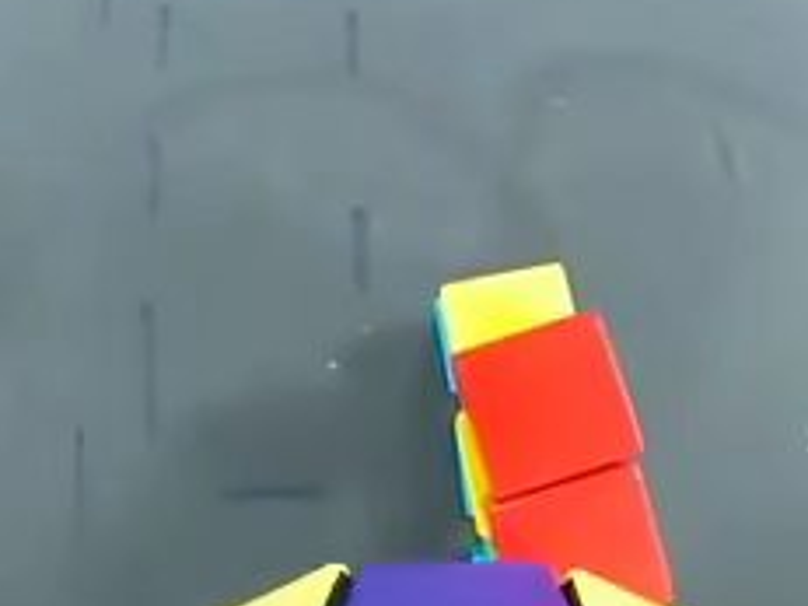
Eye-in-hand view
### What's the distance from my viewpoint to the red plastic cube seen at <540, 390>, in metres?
0.143

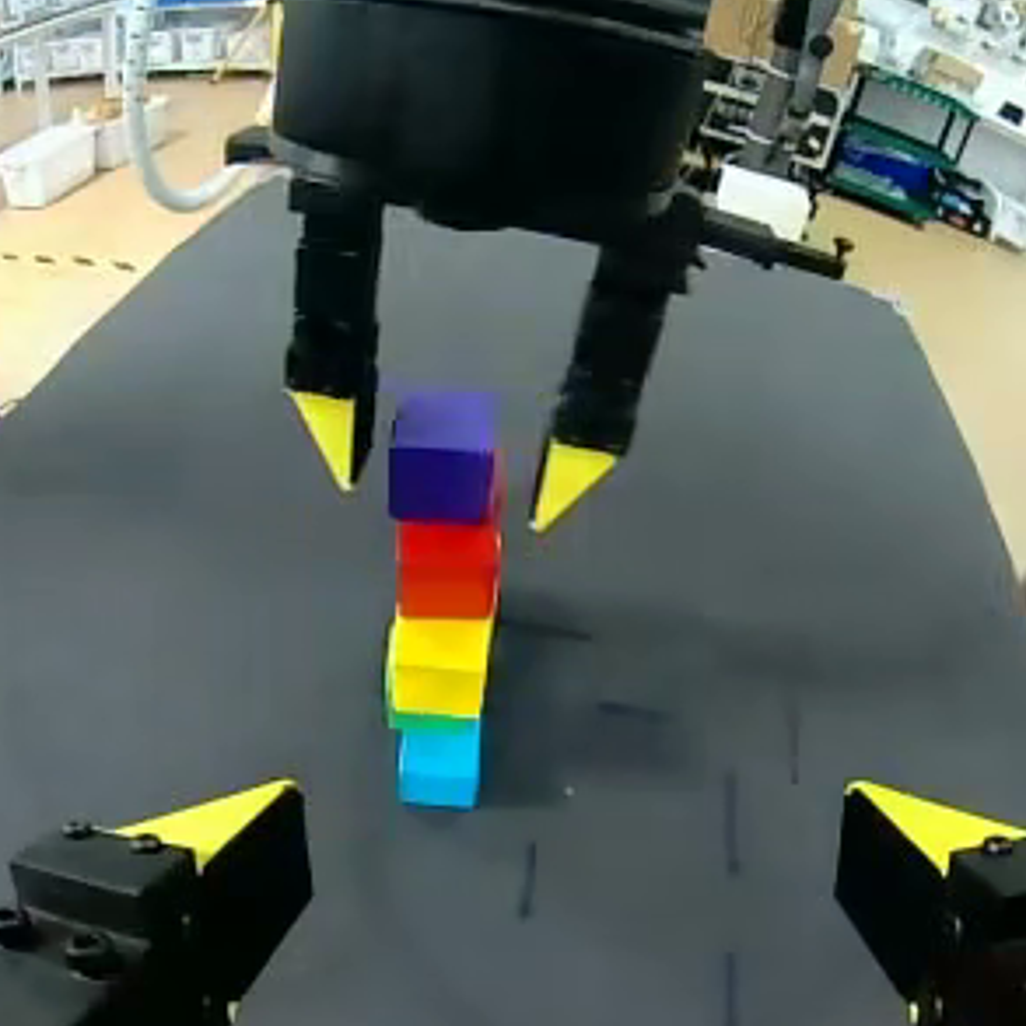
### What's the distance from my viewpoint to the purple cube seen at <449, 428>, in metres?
0.211

